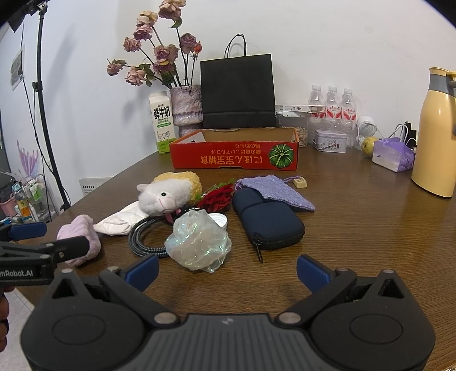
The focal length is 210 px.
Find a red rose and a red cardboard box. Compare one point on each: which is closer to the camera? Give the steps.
Red rose: at (217, 199), depth ≈ 31.6 cm
Red cardboard box: at (268, 148), depth ≈ 46.5 cm
Comparison: 31.6 < 46.5
Closer to the camera: red rose
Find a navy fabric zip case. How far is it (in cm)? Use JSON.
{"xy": [271, 226], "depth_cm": 25.0}
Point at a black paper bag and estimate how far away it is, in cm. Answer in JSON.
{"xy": [236, 86], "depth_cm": 62.2}
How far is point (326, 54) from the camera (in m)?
0.57
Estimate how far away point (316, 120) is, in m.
0.65
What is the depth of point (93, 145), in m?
1.01
